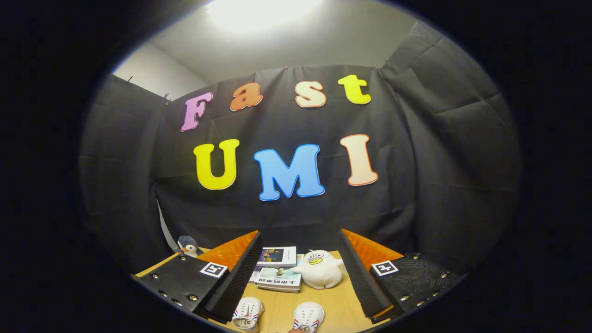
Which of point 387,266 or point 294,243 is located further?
point 294,243

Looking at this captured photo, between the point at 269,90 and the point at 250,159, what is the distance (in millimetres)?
551

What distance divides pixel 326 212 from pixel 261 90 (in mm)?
992

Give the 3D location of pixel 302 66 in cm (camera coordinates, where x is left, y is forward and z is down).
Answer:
(-1.2, 87.3, -91.5)

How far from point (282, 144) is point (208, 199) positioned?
2.048 feet

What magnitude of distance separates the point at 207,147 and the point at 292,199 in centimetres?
67.5

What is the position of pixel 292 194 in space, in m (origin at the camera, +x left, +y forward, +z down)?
(0.042, 0.813, 0.139)

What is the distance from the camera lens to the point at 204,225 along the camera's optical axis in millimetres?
821

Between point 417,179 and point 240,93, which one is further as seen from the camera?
point 240,93

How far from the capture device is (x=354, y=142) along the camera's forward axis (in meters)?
0.791

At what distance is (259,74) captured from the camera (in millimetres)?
896

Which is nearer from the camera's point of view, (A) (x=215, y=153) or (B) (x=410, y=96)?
(B) (x=410, y=96)

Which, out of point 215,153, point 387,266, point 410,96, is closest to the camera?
point 387,266

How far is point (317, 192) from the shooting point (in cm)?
80.3

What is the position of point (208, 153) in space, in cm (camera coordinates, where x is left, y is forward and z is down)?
(60.3, 85.6, -14.4)

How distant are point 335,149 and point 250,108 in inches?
24.16

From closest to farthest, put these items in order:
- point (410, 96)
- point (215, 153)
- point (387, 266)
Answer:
point (387, 266) → point (410, 96) → point (215, 153)

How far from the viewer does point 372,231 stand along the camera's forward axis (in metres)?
0.730

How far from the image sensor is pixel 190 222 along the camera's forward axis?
2.700ft

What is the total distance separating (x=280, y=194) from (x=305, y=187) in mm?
140

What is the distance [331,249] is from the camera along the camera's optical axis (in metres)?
0.777

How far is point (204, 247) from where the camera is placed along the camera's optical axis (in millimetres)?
800

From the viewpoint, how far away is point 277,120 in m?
0.846
